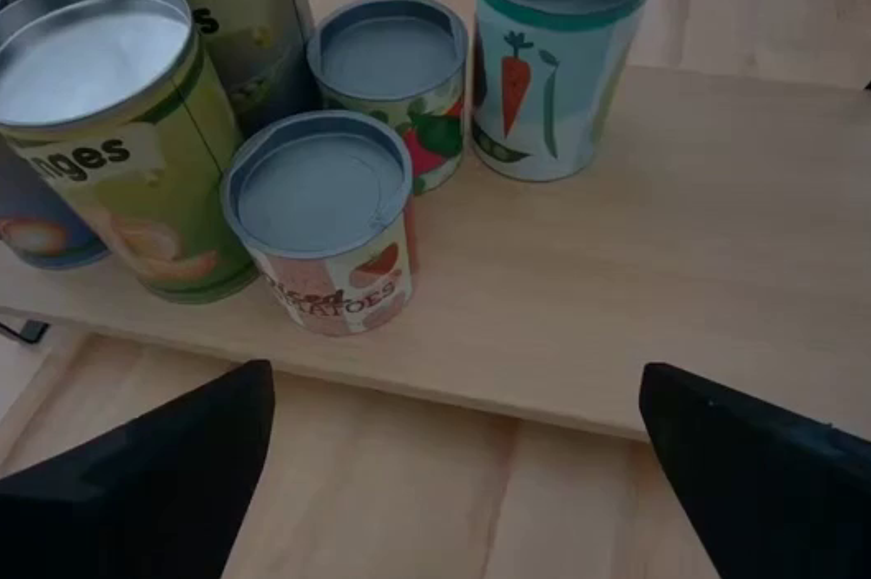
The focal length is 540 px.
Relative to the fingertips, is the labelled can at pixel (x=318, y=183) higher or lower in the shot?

higher

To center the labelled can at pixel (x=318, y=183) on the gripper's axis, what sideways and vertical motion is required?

4.6 cm left, then 2.9 cm up

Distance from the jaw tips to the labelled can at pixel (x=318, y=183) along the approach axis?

9.2 cm

